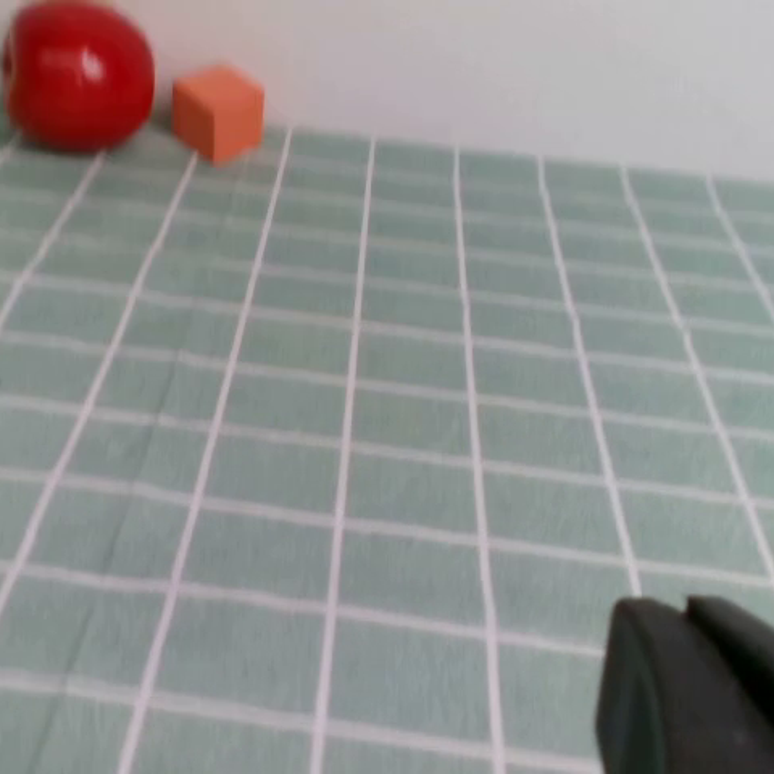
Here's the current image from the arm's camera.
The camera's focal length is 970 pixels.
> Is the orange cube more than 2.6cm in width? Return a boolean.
True
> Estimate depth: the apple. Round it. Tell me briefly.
Roughly 47cm from the viewpoint.
